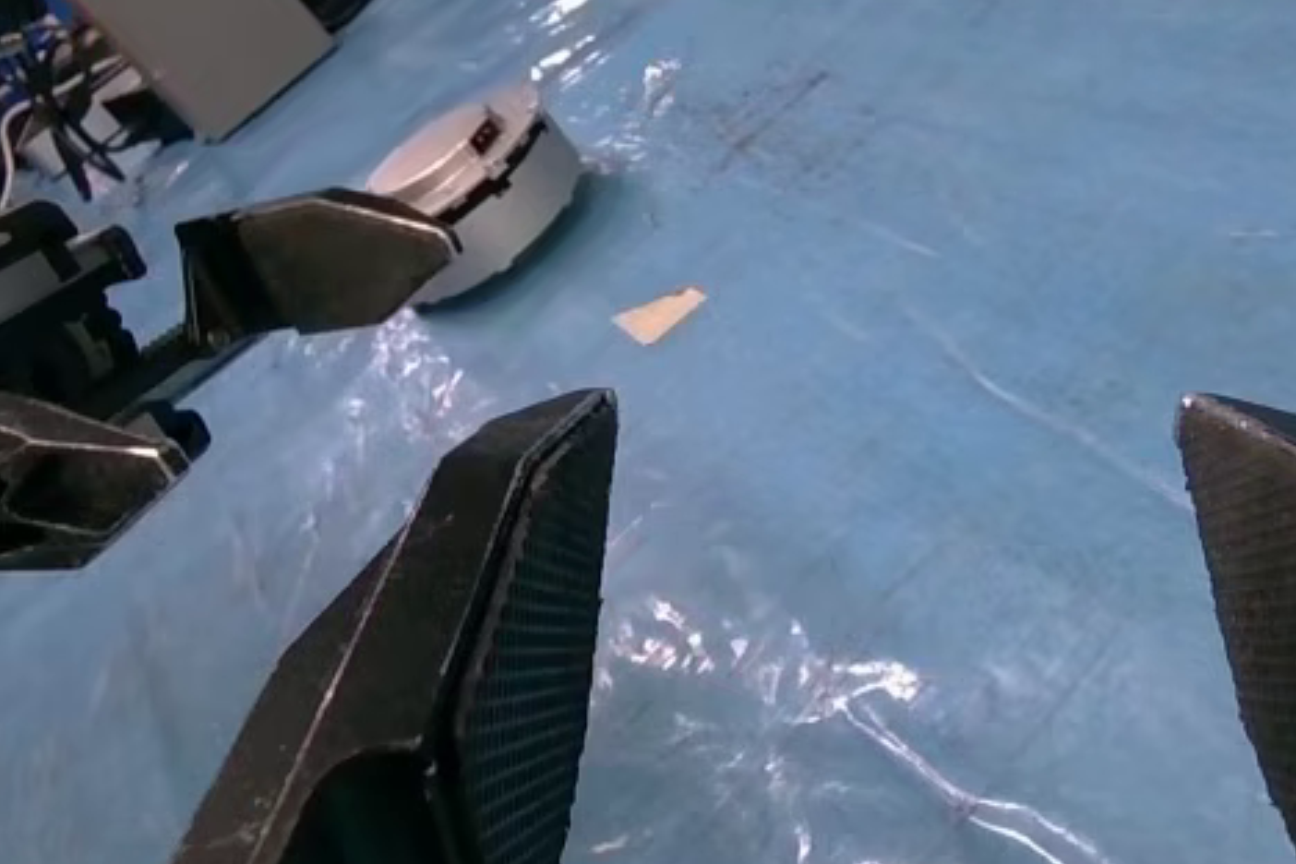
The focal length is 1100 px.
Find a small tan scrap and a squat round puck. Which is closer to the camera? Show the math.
Small tan scrap: at (652, 314), depth ≈ 34.6 cm
Squat round puck: at (480, 186), depth ≈ 39.1 cm
Depths: 34.6 < 39.1
Closer to the camera: small tan scrap
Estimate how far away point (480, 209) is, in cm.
39.4
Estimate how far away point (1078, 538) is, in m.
0.211
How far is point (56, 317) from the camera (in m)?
0.201
